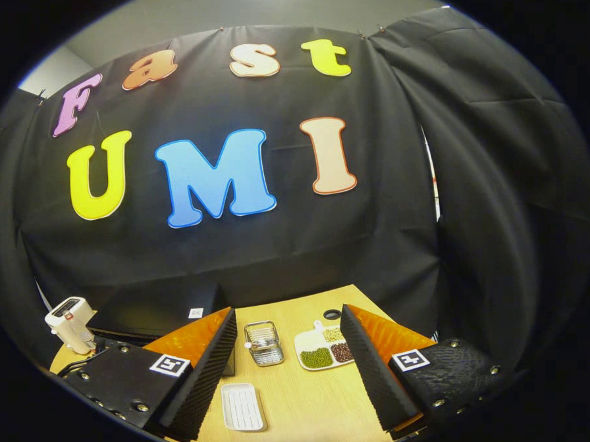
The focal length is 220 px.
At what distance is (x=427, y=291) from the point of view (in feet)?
2.22

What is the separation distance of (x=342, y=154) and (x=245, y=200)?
355mm

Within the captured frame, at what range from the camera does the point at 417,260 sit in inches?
26.89

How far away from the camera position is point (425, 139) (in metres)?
0.61

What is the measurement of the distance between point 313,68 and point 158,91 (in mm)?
574

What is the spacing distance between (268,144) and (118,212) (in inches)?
21.41

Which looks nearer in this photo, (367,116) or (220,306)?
(220,306)

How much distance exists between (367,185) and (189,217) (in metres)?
0.58

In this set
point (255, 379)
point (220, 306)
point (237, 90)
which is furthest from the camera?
point (237, 90)

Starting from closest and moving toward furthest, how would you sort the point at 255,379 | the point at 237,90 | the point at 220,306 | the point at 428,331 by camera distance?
1. the point at 255,379
2. the point at 220,306
3. the point at 237,90
4. the point at 428,331

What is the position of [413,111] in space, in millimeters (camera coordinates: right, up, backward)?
(461, 472, -603)

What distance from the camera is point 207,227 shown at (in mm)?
584

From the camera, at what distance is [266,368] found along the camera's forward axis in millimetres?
358

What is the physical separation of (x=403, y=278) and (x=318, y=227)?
40.6 centimetres

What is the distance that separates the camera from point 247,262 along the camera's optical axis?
623mm

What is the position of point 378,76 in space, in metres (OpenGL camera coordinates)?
(0.359, 0.675, -0.617)

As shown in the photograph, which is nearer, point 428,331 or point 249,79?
point 249,79

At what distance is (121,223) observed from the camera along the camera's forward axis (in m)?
0.50

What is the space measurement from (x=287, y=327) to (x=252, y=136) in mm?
639

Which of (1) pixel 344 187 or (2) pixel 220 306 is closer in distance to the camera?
(2) pixel 220 306

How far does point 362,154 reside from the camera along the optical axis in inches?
26.00

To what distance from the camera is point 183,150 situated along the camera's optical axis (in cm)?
53.5

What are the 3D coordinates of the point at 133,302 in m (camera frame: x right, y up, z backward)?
(-0.403, -0.233, -0.372)
